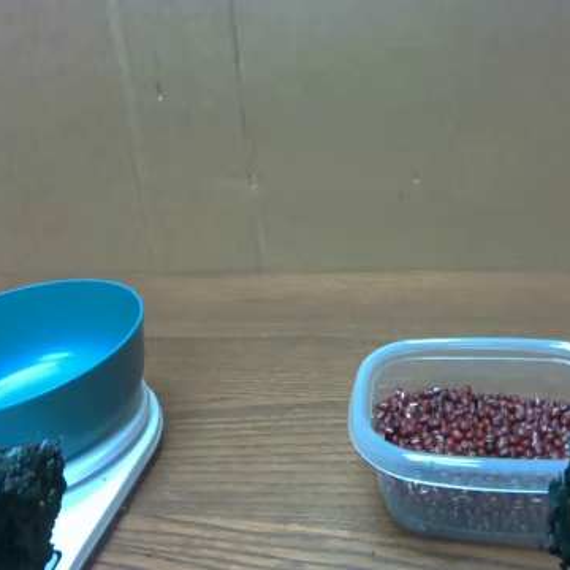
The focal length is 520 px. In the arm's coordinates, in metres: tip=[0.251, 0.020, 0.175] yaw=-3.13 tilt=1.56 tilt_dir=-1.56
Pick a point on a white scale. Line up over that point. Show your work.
White scale: at (105, 469)
Spot straight below the gripper: below the image
Error right in the image ≈ -0.148 m
Error up in the image ≈ 0.173 m
Image right, in the arm's axes = (cos(yaw), sin(yaw)) = (cos(-3.13), sin(-3.13)) = (-1.000, -0.012)
Image up, in the arm's axes = (-sin(yaw), cos(yaw)) = (0.012, -1.000)
Move = error right × image right + error up × image up = -0.148 × (-1.000, -0.012) + 0.173 × (0.012, -1.000) = (0.150, -0.171) m
Goal = tip + move = (0.251, 0.020) + (0.150, -0.171) = (0.401, -0.151) m
Length of the move = √(0.150² + (-0.171)²) = 0.227 m
Lined up before moving (within 0.02 m)? 0.227 ≥ 0.02, so no
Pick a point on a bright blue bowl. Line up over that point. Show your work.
Bright blue bowl: at (13, 372)
Spot straight below the gripper: below the image
Error right in the image ≈ -0.246 m
Error up in the image ≈ 0.254 m
Image right, in the arm's axes = (cos(yaw), sin(yaw)) = (cos(-3.13), sin(-3.13)) = (-1.000, -0.012)
Image up, in the arm's axes = (-sin(yaw), cos(yaw)) = (0.012, -1.000)
Move = error right × image right + error up × image up = -0.246 × (-1.000, -0.012) + 0.254 × (0.012, -1.000) = (0.249, -0.251) m
Goal = tip + move = (0.251, 0.020) + (0.249, -0.251) = (0.500, -0.231) m
Length of the move = √(0.249² + (-0.251)²) = 0.354 m
Lined up before moving (within 0.02 m)? 0.354 ≥ 0.02, so no
